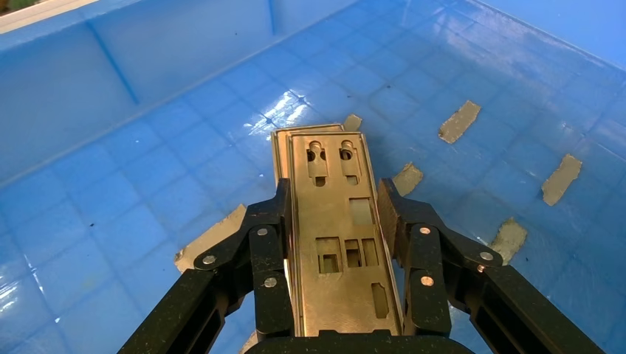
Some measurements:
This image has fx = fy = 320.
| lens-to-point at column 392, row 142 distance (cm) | 20.7 |
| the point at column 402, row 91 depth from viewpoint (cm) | 23.2 |
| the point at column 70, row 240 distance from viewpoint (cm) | 17.1 |
